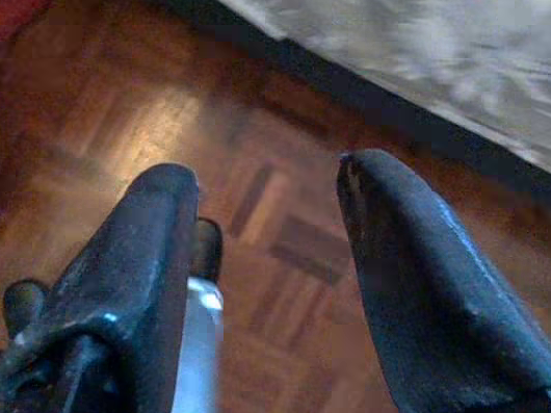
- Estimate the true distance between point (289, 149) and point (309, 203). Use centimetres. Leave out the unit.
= 8.9
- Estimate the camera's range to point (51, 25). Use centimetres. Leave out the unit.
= 59.7
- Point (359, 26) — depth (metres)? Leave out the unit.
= 0.365
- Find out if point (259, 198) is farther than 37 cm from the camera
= Yes
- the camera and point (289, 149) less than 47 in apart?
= Yes
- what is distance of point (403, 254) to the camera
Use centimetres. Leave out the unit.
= 6.7
